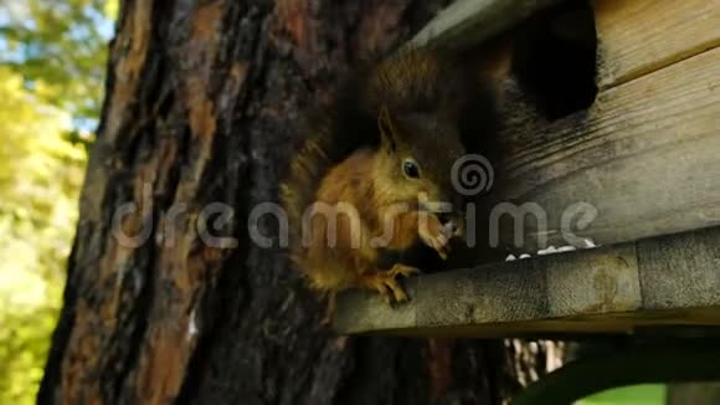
<question>Let's figure out how wide the squirrel is. (Unit: cm) Leave out the unit.</question>
<answer>10.6</answer>
